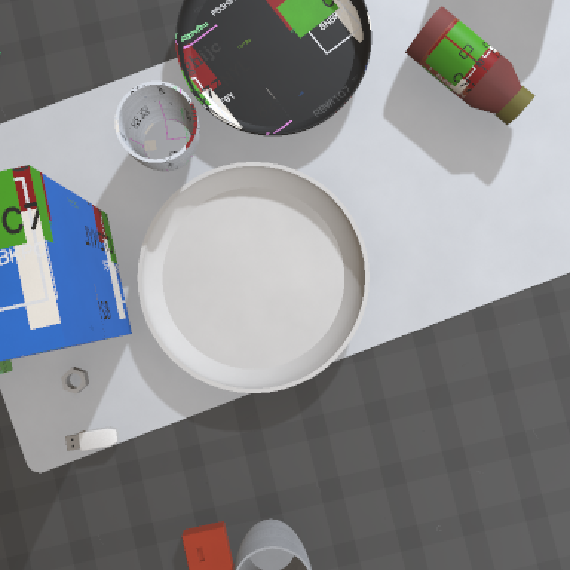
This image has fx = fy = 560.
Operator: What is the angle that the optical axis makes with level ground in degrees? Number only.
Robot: 86
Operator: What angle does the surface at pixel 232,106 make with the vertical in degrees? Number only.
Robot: 89
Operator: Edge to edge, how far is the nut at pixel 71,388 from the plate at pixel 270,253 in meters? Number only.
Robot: 0.069
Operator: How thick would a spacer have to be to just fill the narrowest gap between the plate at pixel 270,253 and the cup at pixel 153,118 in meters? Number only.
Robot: 0.014
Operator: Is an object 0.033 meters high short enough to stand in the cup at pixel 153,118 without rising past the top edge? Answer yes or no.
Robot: Yes
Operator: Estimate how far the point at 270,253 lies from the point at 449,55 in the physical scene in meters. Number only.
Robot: 0.214
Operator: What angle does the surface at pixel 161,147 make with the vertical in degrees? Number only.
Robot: 90
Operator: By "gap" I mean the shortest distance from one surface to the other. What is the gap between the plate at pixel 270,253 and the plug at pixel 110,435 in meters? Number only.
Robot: 0.078
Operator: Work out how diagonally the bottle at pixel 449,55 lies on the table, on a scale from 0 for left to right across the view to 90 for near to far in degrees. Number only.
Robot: 41
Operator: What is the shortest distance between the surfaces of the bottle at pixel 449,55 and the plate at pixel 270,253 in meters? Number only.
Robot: 0.132
